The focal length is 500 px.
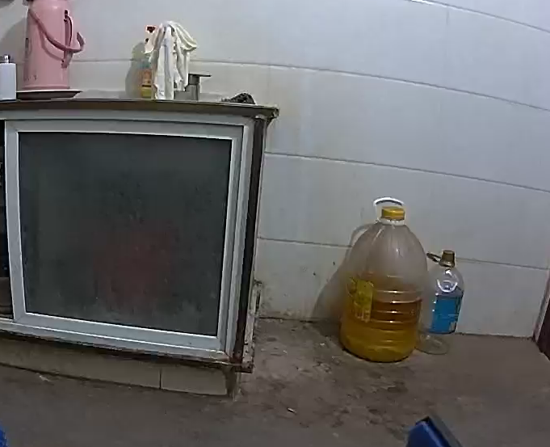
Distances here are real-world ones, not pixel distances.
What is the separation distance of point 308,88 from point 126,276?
0.873 metres

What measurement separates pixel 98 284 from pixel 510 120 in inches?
58.47

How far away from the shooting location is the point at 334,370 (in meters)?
1.467

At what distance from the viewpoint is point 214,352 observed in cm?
120.0

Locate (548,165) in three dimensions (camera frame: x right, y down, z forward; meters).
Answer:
(1.043, -0.243, 1.676)

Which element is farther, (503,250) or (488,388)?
(503,250)

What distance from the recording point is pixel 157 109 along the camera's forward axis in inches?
42.30

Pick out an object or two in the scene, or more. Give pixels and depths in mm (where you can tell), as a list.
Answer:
- oil jug (384, 284): 1540 mm
- water bottle (444, 304)

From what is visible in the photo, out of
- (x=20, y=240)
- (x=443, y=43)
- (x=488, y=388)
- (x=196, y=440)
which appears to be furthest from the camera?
(x=443, y=43)

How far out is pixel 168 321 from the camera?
1224mm

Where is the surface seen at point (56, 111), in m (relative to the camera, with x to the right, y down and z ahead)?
(-0.503, -0.276, 1.071)

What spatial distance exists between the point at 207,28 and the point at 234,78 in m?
0.195

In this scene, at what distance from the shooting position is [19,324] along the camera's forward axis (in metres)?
1.198

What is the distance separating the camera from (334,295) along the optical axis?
1.794m

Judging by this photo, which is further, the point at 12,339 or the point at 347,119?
the point at 347,119

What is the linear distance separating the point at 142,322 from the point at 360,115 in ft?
3.211

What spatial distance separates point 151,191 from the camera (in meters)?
1.144

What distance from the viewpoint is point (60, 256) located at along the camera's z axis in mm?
1190
